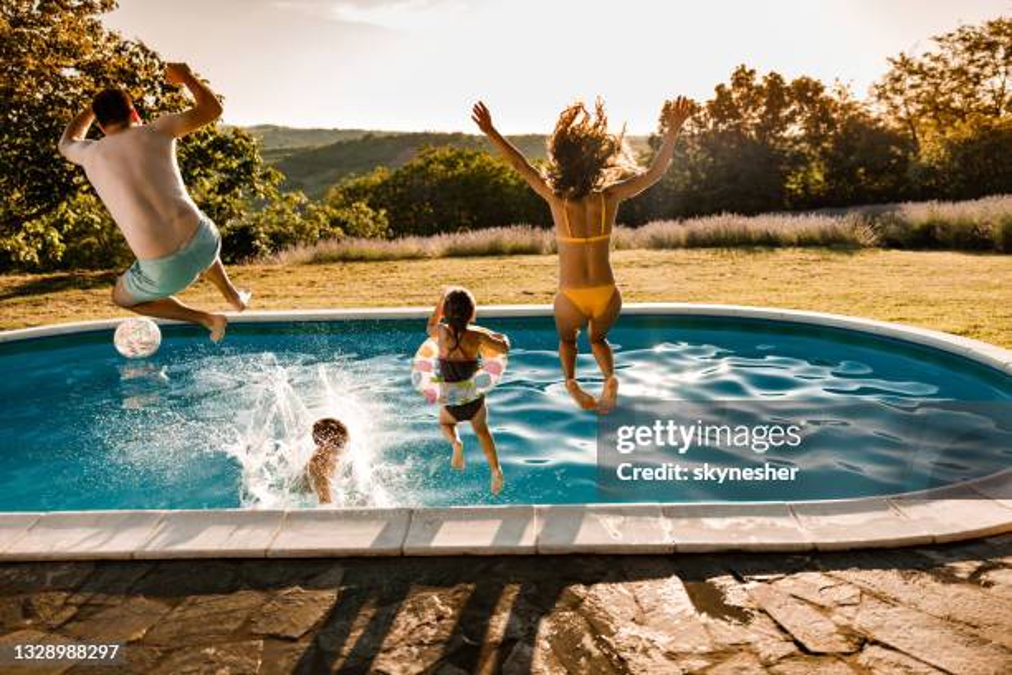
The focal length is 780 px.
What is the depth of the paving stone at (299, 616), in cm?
333.2
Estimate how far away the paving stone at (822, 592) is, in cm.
344.3
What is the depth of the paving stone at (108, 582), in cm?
359.6
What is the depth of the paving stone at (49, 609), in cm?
340.4
